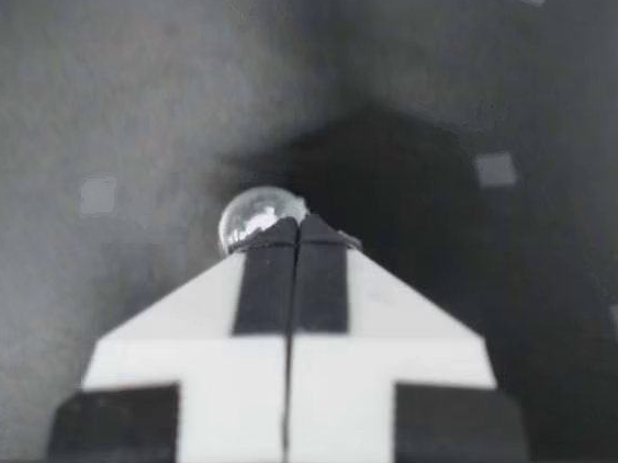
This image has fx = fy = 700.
The cup at x=255, y=212 lies at roughly 14.8 in from the camera.
The z-distance from the camera to the spot at x=493, y=40 is 17.0 in.
The Euclidean distance from the spot at x=60, y=135 to the spot at x=63, y=332 measures 4.9 in.
The spot at x=60, y=135 sits 16.1 in from the camera.
When the spot at x=218, y=85 and the spot at x=63, y=332 are compared by distance to the camera, the closer is the spot at x=63, y=332.
The scene depth at the spot at x=132, y=196 is 15.3 in.
Straight-line distance, the spot at x=532, y=290 to the cup at x=255, y=212: 5.9 in.
The spot at x=532, y=290 is at a depth of 14.1 in.
